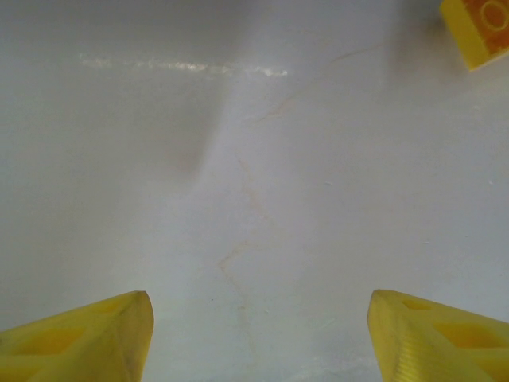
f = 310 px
Question: How far must I translate sideways so my jaws align with the stray yellow brick at column 481, row 32? Use inches. No need to be exact.
Answer: right 4 inches

Question: How far must you still advance to be level with the stray yellow brick at column 481, row 32? Use inches. No need to be exact.
Answer: 3 inches

